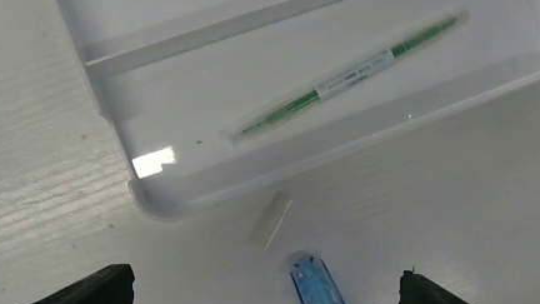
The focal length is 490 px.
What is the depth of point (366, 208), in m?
0.28
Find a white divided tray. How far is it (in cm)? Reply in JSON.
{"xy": [200, 20], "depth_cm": 25.7}
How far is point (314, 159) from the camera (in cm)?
27.4
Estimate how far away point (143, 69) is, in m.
0.25
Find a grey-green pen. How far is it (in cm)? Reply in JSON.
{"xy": [350, 76], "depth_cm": 27.5}
